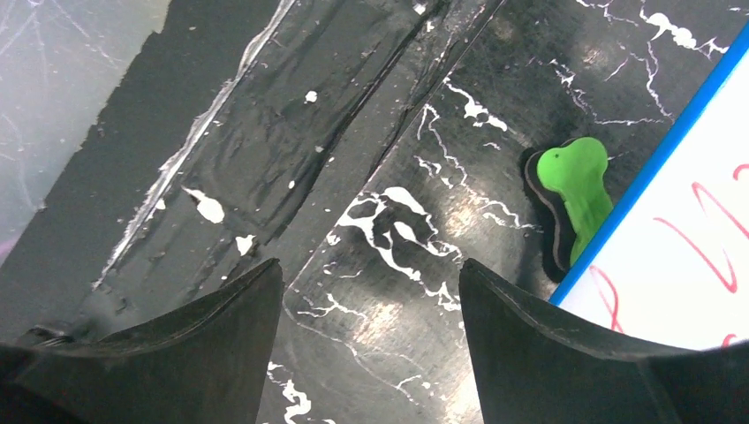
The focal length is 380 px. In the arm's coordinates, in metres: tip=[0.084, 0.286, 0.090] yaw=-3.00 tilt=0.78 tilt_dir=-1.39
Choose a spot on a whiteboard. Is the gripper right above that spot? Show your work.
Whiteboard: pixel (656, 282)
Where the gripper would land: (364, 233)
Offset right in the image: about 0.116 m
Offset up in the image: about -0.008 m
Image right, in the arm's axes = (cos(yaw), sin(yaw)) = (cos(-3.00), sin(-3.00)) = (-0.990, -0.141)
Image up, in the arm's axes = (-sin(yaw), cos(yaw)) = (0.141, -0.990)
Move = offset right * image right + offset up * image up = 0.116 * (-0.990, -0.141) + (-0.008) * (0.141, -0.990) = (-0.116, -0.008) m
Target = tip + move = (0.084, 0.286) + (-0.116, -0.008) = (-0.032, 0.278) m
Length of the move = sqrt((-0.116)^2 + (-0.008)^2) = 0.116 m
Lined up (within 0.02 m)? 0.116 >= 0.02, so no
